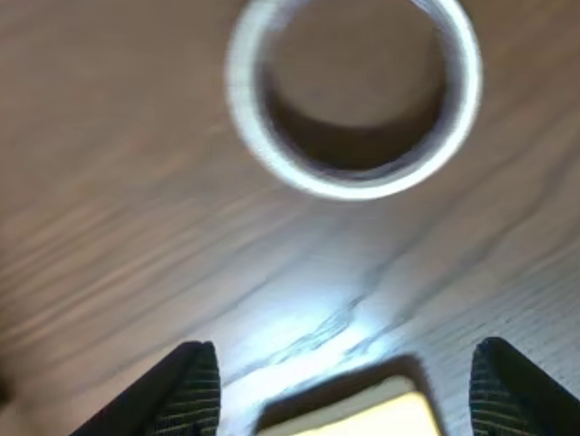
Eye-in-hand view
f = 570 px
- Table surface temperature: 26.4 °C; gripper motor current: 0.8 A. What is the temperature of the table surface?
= The table surface is at 26.4 °C.
- Distance from the jaw tips to the white tape roll at <243, 84> along the approach axis? I need it in centimetres. Digits only.
= 13.9
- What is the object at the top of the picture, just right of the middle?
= A white ring, like a tape roll
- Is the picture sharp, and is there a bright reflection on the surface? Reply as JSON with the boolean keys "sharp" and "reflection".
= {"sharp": false, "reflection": true}
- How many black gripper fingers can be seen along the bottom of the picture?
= There are two black gripper fingers.
